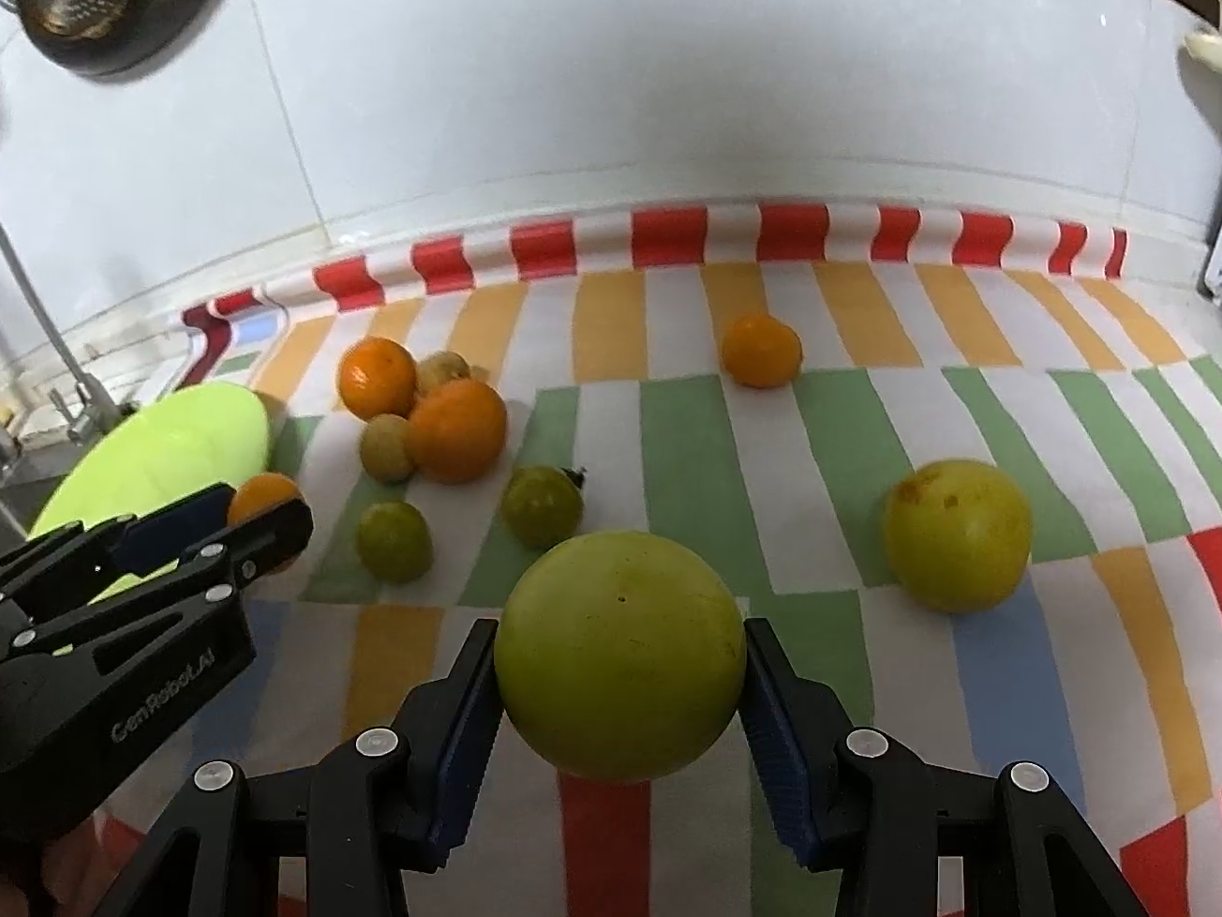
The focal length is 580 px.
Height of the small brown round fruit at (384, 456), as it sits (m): 0.02
